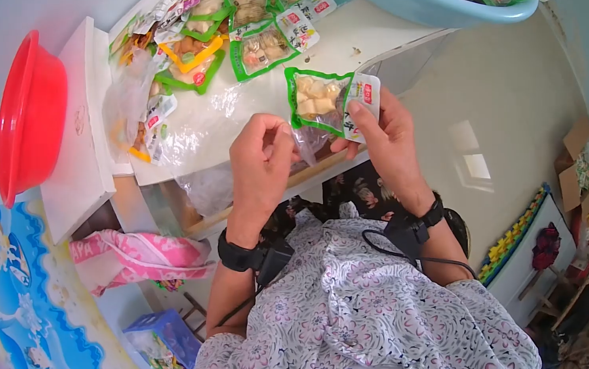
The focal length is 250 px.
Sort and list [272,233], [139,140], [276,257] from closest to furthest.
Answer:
[276,257] → [139,140] → [272,233]

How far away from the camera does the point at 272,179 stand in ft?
0.879

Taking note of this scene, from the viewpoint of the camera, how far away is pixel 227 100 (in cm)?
31.9

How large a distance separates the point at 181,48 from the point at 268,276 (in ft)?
1.220

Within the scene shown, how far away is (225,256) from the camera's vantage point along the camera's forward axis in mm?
285

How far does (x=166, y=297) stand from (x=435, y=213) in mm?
1529

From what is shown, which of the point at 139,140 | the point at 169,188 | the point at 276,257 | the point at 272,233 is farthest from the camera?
the point at 272,233

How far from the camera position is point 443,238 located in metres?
0.283

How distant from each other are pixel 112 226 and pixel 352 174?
1.850 feet

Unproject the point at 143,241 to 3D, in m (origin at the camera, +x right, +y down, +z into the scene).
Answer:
(-0.244, 0.095, 0.334)

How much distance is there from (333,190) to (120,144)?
440 mm

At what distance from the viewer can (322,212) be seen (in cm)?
53.7

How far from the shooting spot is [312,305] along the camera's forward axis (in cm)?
25.8

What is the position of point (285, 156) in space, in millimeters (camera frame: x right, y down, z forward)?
(-10, -31, 273)

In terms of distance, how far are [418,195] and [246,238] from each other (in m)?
0.210

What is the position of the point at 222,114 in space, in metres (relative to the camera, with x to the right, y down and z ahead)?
(-0.101, -0.097, 0.324)

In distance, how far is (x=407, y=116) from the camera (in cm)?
24.2

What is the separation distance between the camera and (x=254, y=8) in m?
0.297

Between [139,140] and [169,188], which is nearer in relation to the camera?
[139,140]

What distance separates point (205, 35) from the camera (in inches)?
12.20

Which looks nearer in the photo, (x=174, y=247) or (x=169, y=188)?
(x=174, y=247)

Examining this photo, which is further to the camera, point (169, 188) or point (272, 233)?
point (272, 233)

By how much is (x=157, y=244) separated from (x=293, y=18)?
1.342 ft
